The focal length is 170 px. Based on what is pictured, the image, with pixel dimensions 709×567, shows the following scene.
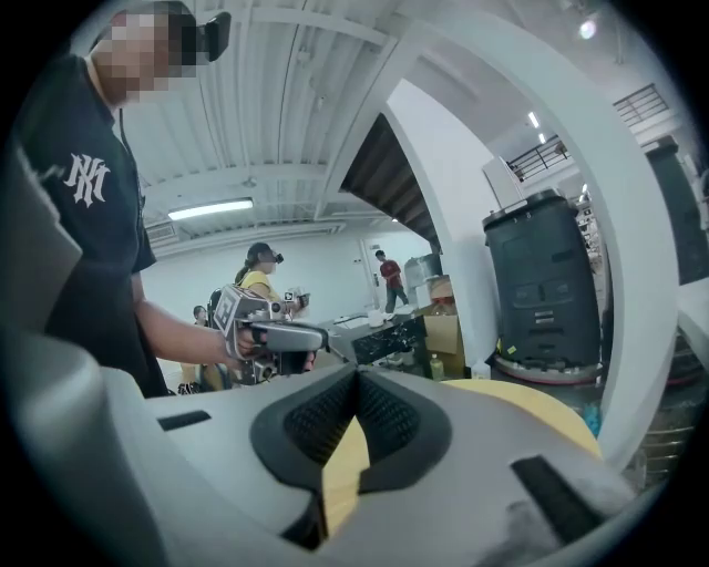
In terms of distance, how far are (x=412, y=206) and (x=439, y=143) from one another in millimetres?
1284

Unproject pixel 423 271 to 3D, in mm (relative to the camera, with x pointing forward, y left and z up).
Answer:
(2220, -950, 104)

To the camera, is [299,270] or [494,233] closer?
[494,233]

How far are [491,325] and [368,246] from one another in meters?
3.39

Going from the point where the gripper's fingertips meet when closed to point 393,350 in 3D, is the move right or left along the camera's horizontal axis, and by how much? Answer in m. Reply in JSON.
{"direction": "right", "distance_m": 0.220}

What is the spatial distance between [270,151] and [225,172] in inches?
24.88

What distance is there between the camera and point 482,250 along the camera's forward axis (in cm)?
107.1

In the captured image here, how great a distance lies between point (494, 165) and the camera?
4.548ft

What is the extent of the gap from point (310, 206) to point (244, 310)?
10.379 feet

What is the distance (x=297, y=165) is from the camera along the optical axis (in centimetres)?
189.0

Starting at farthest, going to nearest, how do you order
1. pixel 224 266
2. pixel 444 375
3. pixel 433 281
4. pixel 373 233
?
1. pixel 373 233
2. pixel 224 266
3. pixel 433 281
4. pixel 444 375

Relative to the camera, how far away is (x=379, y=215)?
3.58 meters

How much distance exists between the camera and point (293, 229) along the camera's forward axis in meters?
3.19

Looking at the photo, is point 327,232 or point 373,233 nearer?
point 327,232

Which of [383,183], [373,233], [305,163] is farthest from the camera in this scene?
[373,233]

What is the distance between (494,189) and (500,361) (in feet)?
6.13

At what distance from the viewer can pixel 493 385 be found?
34.8 cm

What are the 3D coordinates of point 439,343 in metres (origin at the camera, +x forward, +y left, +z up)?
(1.052, -0.587, -0.454)

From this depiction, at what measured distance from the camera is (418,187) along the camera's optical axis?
2.08 m

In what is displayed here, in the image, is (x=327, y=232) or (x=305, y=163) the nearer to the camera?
(x=305, y=163)

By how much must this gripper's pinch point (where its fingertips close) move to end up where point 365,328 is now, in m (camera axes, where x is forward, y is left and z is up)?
(0.886, -0.065, -0.248)

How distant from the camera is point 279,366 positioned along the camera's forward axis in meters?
0.22

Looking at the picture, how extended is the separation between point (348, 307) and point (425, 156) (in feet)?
10.25

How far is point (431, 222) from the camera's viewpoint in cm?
261.8

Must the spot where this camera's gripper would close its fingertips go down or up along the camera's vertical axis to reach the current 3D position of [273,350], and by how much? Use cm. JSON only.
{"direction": "down", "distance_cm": 3.8}

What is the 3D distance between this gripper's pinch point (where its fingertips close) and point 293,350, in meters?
0.11

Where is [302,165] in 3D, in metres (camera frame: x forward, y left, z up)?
(1.919, 0.705, 1.526)
